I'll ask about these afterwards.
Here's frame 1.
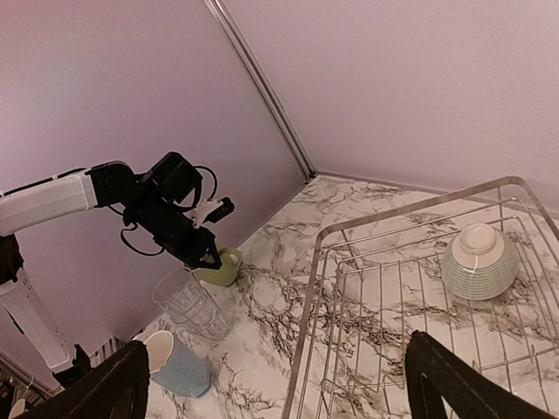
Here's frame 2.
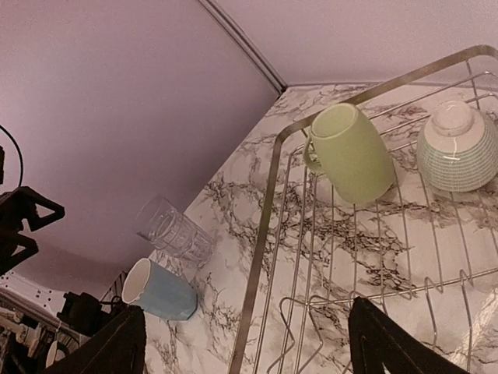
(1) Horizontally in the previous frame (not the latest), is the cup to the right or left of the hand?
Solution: left
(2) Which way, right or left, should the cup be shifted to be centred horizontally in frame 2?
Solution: left
